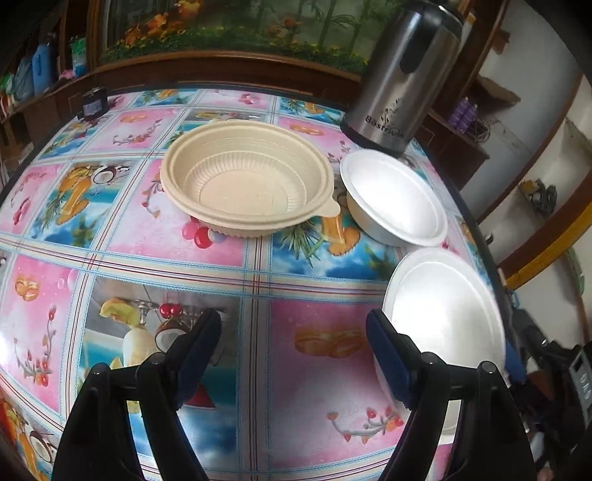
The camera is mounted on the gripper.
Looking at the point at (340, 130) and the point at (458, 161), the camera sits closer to the point at (340, 130).
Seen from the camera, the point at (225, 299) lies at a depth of 15.4 cm.
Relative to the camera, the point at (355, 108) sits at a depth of 30.5 cm.
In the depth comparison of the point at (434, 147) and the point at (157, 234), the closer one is the point at (157, 234).
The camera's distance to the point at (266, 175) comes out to 23.3 cm.
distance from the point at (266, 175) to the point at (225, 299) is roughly 14.1 cm
